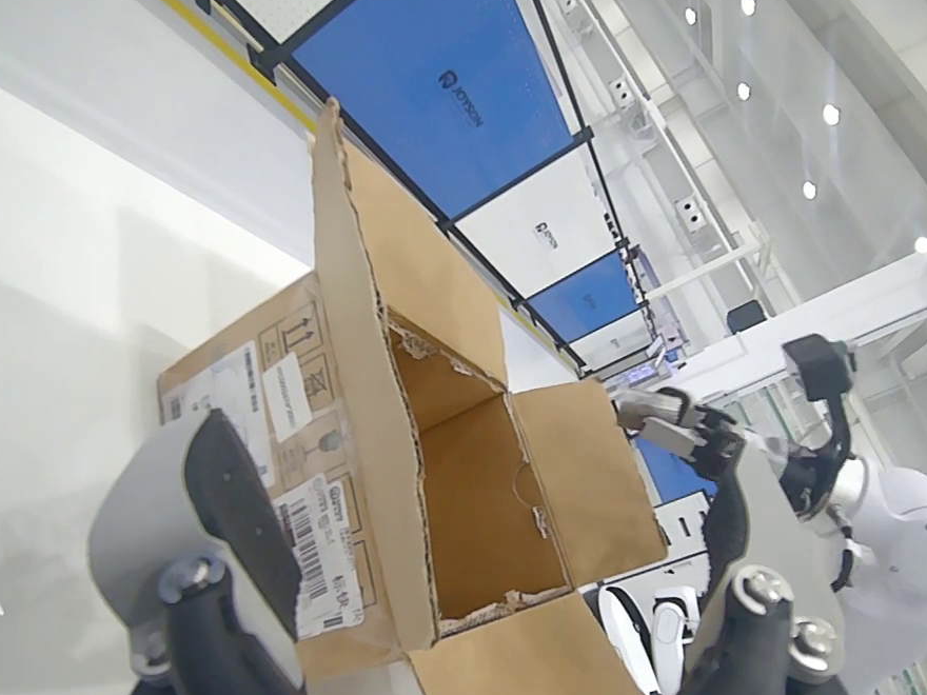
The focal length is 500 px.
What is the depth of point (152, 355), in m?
0.367
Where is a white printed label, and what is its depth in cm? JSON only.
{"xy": [318, 524], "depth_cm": 26.0}
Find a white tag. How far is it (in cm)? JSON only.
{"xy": [290, 404], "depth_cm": 27.7}
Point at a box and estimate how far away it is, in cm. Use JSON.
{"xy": [439, 504], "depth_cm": 58.4}
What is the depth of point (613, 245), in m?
3.965
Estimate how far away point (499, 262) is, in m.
3.843
